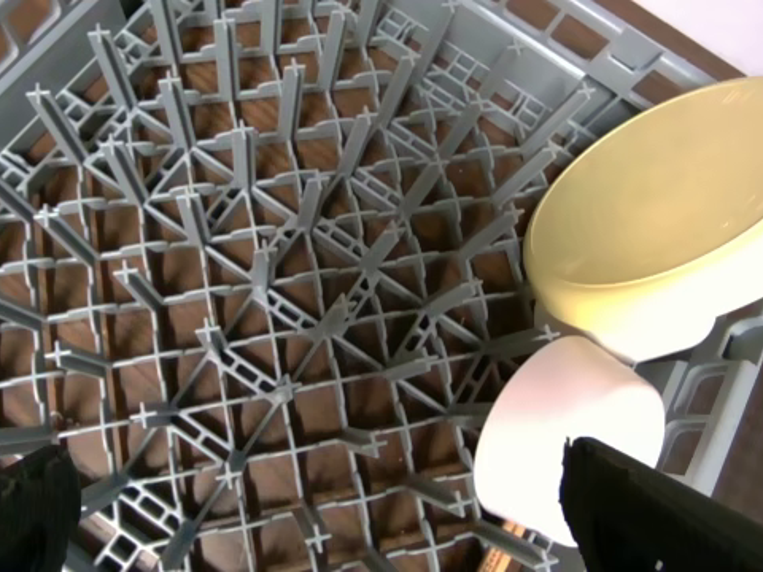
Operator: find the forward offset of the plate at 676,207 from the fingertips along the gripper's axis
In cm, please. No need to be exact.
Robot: 19 centimetres
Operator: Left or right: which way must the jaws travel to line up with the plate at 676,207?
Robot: right
